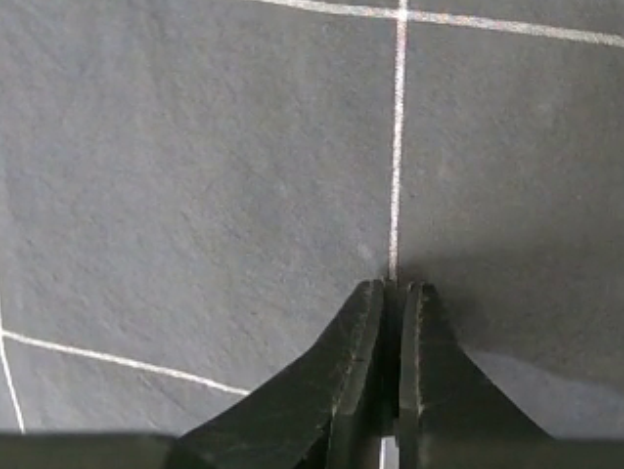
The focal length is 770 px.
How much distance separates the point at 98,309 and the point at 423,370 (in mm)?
106

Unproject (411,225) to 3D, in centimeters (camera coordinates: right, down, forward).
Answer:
(1.8, -0.2, 13.9)

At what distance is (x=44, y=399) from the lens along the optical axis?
0.684ft

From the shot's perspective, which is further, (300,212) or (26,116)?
(26,116)

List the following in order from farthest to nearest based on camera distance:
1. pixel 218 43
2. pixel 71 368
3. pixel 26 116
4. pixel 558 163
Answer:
pixel 71 368, pixel 26 116, pixel 218 43, pixel 558 163

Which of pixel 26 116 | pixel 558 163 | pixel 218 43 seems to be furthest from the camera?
pixel 26 116

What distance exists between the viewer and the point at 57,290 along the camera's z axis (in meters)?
0.188

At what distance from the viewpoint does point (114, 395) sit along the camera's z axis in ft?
0.638

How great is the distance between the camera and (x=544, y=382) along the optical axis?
0.140 m

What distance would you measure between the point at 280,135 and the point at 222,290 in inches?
1.51

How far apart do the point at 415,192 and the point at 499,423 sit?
0.203 ft

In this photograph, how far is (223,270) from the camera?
0.162m

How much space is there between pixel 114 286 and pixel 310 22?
3.12 inches

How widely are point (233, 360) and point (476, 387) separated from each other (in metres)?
0.088

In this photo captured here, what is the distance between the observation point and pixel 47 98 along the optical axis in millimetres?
166

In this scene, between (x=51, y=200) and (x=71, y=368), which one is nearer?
(x=51, y=200)

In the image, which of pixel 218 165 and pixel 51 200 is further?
pixel 51 200

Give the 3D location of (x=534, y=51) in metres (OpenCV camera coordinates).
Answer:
(0.035, -0.029, 0.117)

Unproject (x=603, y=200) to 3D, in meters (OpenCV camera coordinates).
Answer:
(0.048, -0.006, 0.121)

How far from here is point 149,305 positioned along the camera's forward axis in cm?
17.6

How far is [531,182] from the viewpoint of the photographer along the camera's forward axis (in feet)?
0.412

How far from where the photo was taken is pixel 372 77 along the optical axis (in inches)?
5.16
